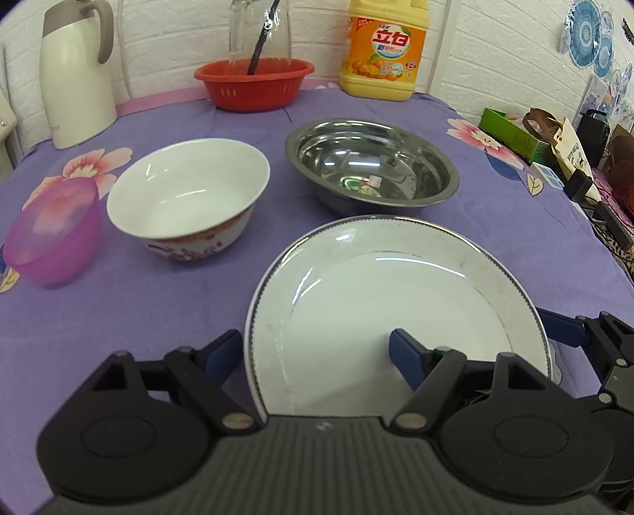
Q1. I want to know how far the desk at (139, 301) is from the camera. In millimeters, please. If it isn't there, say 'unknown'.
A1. ~164mm

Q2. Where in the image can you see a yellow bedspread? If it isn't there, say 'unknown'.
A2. unknown

